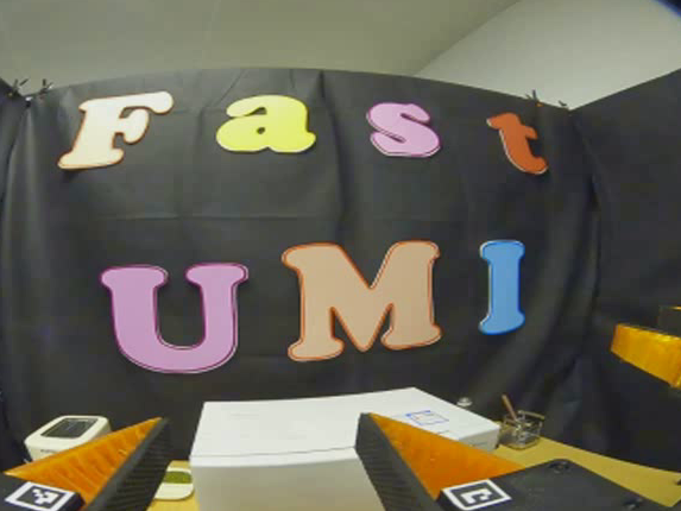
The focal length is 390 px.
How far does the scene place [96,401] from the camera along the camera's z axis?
523mm

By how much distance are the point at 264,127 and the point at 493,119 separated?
503mm

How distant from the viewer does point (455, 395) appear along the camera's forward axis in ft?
2.139

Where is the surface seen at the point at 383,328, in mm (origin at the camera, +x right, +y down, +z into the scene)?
(76, 141, 640)

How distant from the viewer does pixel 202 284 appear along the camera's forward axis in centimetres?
58.7

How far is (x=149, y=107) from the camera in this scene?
2.005 ft

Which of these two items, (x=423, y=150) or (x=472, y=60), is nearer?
(x=423, y=150)

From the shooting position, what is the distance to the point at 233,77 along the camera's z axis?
25.78 inches

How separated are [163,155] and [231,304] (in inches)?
13.01

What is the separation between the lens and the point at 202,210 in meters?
0.606

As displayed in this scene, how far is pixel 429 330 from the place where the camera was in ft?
2.139

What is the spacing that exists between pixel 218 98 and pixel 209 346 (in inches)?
20.54

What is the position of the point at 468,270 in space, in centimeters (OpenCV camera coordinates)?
(24.3, 2.8, 68.7)

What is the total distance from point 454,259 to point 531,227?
215 mm

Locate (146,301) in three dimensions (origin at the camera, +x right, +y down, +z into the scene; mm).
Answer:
(-320, 85, 566)

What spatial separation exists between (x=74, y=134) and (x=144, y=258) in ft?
1.113

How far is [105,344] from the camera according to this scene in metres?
0.541

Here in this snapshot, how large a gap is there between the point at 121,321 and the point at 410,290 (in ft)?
1.651

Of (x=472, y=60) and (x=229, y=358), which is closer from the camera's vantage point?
(x=229, y=358)

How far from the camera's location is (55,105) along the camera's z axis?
1.889 feet
